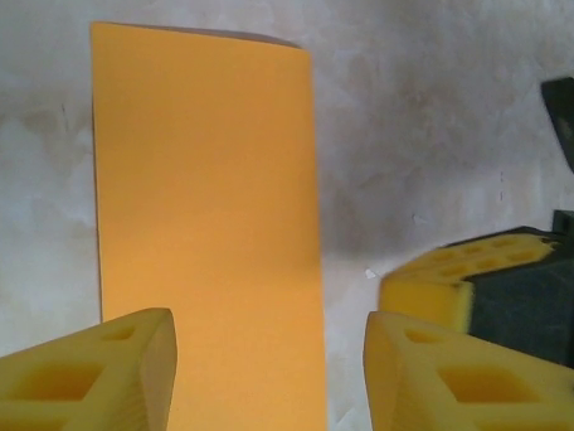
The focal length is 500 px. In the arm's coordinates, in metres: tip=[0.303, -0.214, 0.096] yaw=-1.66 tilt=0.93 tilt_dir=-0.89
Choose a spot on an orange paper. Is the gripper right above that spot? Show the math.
Orange paper: pixel (205, 159)
Where the gripper would land: (85, 291)
Offset right in the image: about 0.043 m
Offset up in the image: about 0.045 m
Image right, in the arm's axes = (cos(yaw), sin(yaw)) = (cos(-1.66), sin(-1.66)) = (-0.089, -0.996)
Image up, in the arm's axes = (-sin(yaw), cos(yaw)) = (0.996, -0.089)
Move = offset right * image right + offset up * image up = 0.043 * (-0.089, -0.996) + 0.045 * (0.996, -0.089) = (0.041, -0.047) m
New position = tip + move = (0.303, -0.214) + (0.041, -0.047) = (0.344, -0.261) m
Length of the move = sqrt(0.041^2 + (-0.047)^2) = 0.062 m
Lined up (within 0.02 m)? 0.062 >= 0.02, so no
